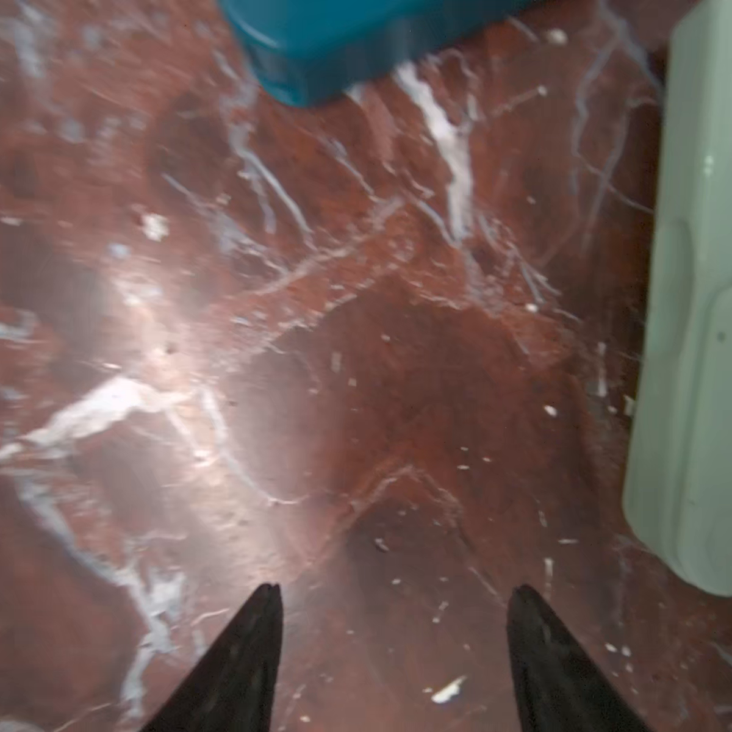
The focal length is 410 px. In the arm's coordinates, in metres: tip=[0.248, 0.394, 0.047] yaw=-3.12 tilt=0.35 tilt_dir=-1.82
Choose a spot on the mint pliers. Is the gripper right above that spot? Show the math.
Mint pliers: pixel (725, 318)
Where the gripper would land: (382, 526)
Error right in the image ≈ 0.084 m
Error up in the image ≈ 0.062 m
Image right, in the arm's axes = (cos(yaw), sin(yaw)) = (cos(-3.12), sin(-3.12)) = (-1.000, -0.022)
Image up, in the arm's axes = (-sin(yaw), cos(yaw)) = (0.022, -1.000)
Move = error right * image right + error up * image up = 0.084 * (-1.000, -0.022) + 0.062 * (0.022, -1.000) = (-0.083, -0.064) m
New position = tip + move = (0.248, 0.394) + (-0.083, -0.064) = (0.165, 0.330) m
Distance to move = sqrt((-0.083)^2 + (-0.064)^2) = 0.105 m
Lined up (within 0.02 m)? 0.105 >= 0.02, so no
